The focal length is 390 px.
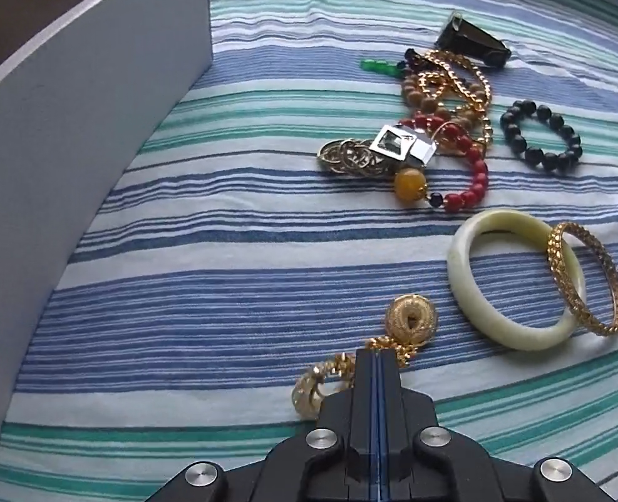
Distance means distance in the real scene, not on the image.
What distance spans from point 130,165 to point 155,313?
0.318 feet

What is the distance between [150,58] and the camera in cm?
18.8

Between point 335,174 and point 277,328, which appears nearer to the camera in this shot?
point 277,328

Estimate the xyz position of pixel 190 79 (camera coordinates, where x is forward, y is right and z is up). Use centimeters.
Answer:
(24.2, -8.6, 11.8)

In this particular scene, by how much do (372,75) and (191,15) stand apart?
137 mm

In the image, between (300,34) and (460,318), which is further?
(300,34)

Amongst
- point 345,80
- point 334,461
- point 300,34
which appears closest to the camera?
point 334,461

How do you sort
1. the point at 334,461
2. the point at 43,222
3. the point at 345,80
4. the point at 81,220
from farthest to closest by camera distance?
the point at 345,80
the point at 81,220
the point at 43,222
the point at 334,461

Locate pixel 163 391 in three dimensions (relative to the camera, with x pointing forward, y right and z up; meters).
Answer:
(0.140, -0.060, -0.055)

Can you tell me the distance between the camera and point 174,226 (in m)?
0.182

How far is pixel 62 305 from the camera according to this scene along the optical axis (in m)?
0.157

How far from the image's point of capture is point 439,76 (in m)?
0.251

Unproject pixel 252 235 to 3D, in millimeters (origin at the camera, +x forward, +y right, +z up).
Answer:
(180, -27, 7)

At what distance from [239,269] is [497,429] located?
131 millimetres

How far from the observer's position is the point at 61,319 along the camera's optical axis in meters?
0.153

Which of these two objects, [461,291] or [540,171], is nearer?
[461,291]

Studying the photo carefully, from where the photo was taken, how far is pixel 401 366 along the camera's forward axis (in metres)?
0.148

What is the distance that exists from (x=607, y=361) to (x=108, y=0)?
0.300 metres

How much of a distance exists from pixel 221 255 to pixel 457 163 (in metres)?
0.145

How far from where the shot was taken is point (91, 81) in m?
0.149

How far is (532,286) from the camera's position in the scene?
170 millimetres

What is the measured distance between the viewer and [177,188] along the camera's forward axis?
196 millimetres

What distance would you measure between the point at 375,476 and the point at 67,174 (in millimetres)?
173
